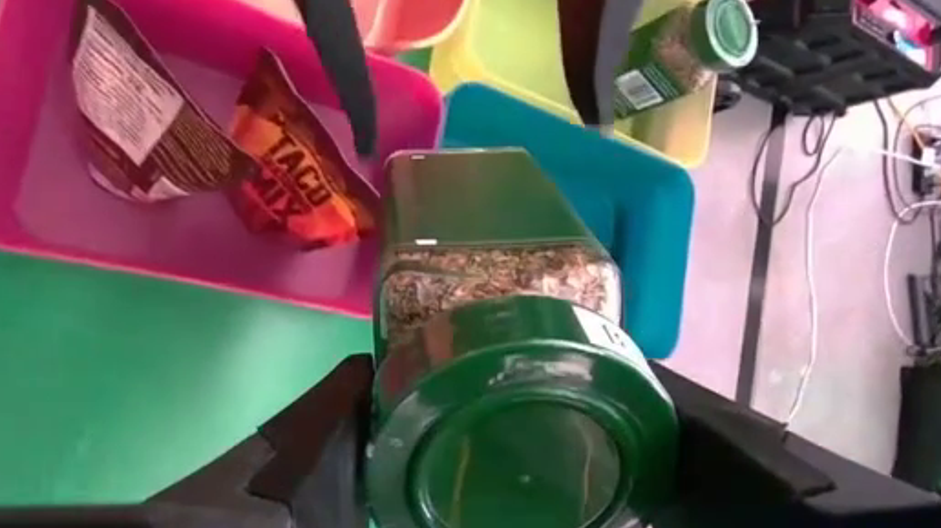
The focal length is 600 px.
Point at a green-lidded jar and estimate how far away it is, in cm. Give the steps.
Position in the image: (697, 42)
Endpoints: (661, 17), (697, 89)
Span in the image = √((697 - 661)² + (89 - 17)²) = 80 px
Physical span ≈ 4.9 cm
Distance = focal length × physical span / span in the image = 600 × 4.9 / 80 = 36.8 cm
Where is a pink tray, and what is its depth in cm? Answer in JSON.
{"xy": [26, 203], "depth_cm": 27.0}
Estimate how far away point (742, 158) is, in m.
1.854
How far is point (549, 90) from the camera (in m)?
0.413
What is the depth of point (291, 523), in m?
0.064
